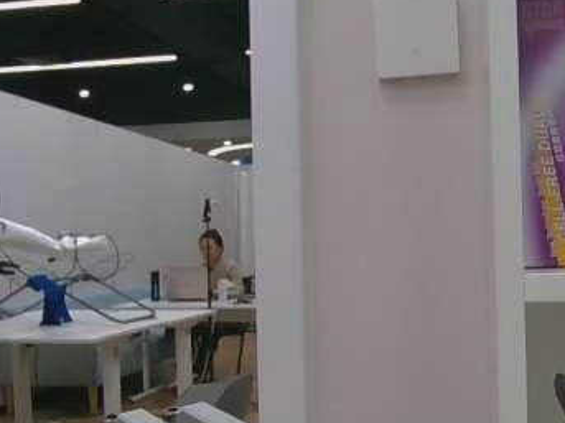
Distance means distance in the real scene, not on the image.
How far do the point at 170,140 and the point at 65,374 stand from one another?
2.76m

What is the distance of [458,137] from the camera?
24.87 inches

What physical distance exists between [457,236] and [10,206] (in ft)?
13.64

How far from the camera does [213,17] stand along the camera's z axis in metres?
6.13

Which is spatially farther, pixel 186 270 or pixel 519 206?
pixel 186 270

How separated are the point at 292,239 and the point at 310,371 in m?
0.15

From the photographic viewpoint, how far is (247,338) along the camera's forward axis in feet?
16.24

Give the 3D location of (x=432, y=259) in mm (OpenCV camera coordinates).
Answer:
(164, 52, 638)

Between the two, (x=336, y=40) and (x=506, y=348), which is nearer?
(x=506, y=348)

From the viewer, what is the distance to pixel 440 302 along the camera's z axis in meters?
0.64

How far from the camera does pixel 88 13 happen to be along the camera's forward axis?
6350 mm

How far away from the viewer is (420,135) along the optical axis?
0.64m

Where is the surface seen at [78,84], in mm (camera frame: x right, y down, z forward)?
(-2090, -1313, 6477)

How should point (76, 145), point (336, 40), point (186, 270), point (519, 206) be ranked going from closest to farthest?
point (519, 206) < point (336, 40) < point (186, 270) < point (76, 145)

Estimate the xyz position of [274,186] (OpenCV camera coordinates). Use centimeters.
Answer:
(-0.8, -2.8, 67.8)

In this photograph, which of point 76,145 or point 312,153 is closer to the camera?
point 312,153

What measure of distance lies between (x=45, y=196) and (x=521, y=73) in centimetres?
455.9

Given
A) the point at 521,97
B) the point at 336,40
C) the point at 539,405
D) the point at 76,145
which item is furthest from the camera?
the point at 76,145

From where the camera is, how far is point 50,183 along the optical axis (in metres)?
4.63

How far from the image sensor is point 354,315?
26.10 inches

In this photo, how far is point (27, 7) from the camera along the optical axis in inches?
249.96

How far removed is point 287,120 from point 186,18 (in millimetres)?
5882

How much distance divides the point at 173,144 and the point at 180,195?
1.798 ft
